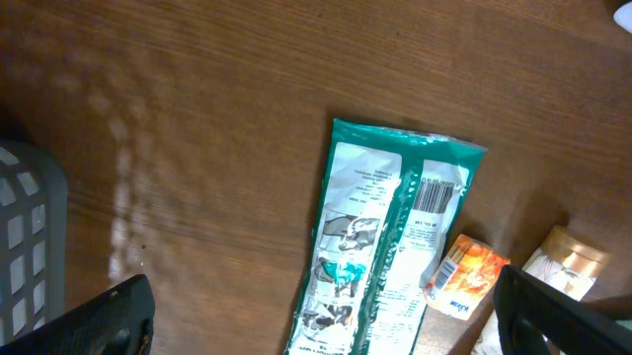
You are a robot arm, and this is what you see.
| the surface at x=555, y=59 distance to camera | 28 centimetres |
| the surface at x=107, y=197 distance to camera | 30 centimetres |
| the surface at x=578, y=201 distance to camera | 32 centimetres |
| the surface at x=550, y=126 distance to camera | 29 centimetres |
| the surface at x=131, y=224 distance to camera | 30 centimetres |
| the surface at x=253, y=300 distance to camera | 33 centimetres |
